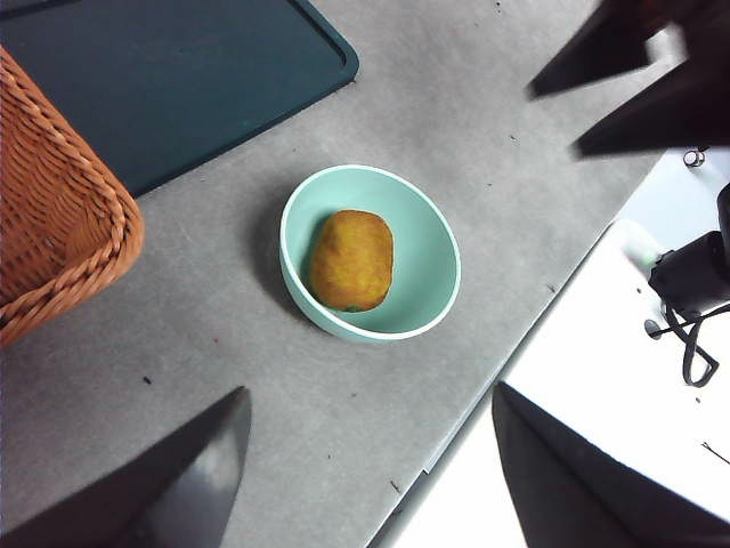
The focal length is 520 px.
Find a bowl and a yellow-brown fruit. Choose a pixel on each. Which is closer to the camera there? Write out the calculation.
Bowl: at (427, 265), depth ≈ 36.1 cm
Yellow-brown fruit: at (350, 268), depth ≈ 31.8 cm
Compare the depths: 31.8 < 36.1
Answer: yellow-brown fruit
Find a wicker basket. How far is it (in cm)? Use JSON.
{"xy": [72, 227], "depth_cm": 27.8}
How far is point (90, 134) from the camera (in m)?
0.332
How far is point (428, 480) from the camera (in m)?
0.328
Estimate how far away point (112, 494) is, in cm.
7.7
